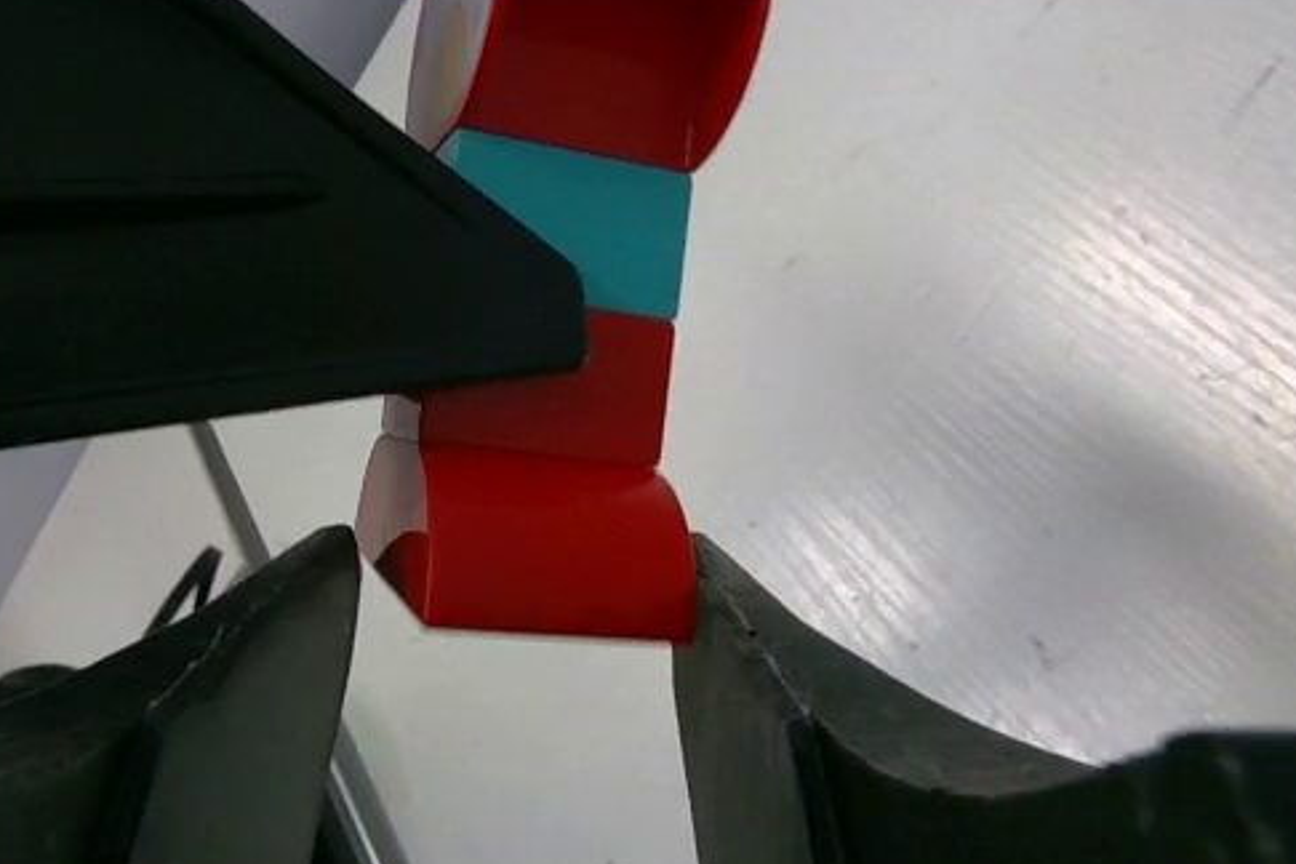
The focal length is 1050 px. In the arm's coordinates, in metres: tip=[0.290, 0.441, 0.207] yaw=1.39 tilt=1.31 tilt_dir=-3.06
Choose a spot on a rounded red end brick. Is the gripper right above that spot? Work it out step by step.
Rounded red end brick: pixel (526, 553)
Going straight down, the gripper lands at: (508, 556)
Error right in the picture ≈ 0.024 m
Error up in the picture ≈ -0.007 m
Picture right, in the arm's axes = (cos(yaw), sin(yaw)) = (cos(1.39), sin(1.39)) = (0.180, 0.984)
Picture up, in the arm's axes = (-sin(yaw), cos(yaw)) = (-0.984, 0.180)
Move = error right * picture right + error up * picture up = 0.024 * (0.180, 0.984) + (-0.007) * (-0.984, 0.180) = (0.011, 0.022) m
Target = tip + move = (0.290, 0.441) + (0.011, 0.022) = (0.301, 0.463) m
Distance to move = sqrt(0.011^2 + 0.022^2) = 0.025 m
Lined up (within 0.02 m)? 0.025 >= 0.02, so no
